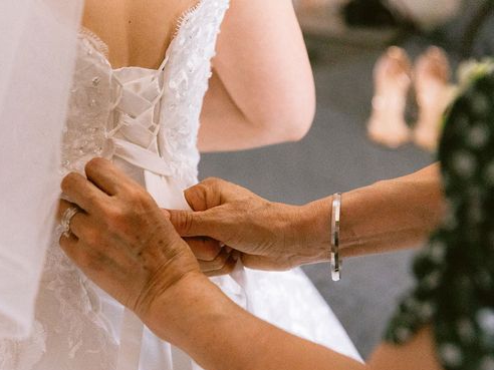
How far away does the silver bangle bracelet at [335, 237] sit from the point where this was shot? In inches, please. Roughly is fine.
36

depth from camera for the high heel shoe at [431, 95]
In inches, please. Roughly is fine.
84

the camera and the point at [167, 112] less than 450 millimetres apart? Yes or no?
no

